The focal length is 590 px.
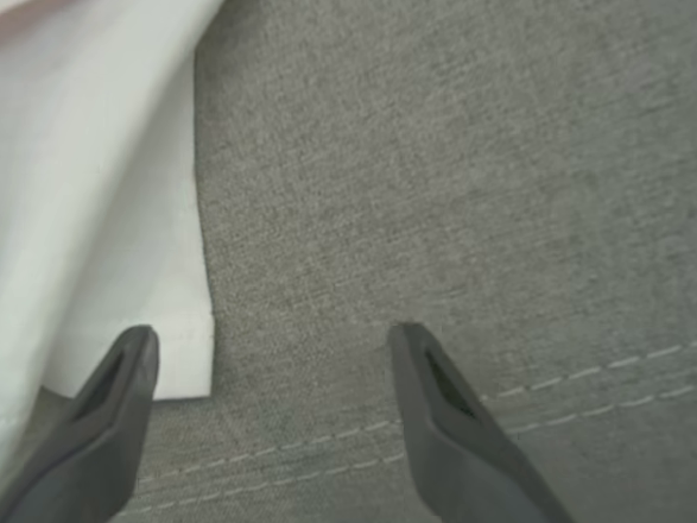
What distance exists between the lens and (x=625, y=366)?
0.11m

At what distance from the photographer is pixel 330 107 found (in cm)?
11.6

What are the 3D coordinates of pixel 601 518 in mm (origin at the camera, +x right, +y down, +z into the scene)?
(49, 51, 121)

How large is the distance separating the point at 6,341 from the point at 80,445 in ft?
0.14

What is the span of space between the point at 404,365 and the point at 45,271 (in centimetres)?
6.8

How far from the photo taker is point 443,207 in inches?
4.30

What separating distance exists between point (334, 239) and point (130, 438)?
0.173 feet

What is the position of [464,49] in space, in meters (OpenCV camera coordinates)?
(0.020, -0.037, 0.111)

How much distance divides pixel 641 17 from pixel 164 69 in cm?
8.1

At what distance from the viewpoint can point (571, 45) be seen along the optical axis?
4.18 inches

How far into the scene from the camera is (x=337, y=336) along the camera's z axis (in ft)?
0.37

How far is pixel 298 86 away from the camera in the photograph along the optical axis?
0.12 meters

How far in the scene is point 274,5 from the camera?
4.82 inches

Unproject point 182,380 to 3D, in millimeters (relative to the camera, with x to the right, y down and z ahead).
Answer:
(-34, 25, 116)

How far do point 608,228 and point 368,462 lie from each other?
0.199 ft

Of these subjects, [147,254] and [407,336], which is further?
[147,254]

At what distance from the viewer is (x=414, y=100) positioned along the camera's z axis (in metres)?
0.11

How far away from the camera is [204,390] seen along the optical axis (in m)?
0.12
